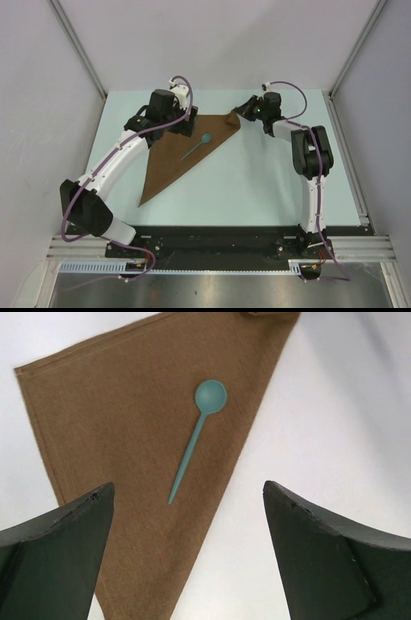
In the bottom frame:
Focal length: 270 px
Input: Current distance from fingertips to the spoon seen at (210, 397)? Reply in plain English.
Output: Distance is 23.8 cm.
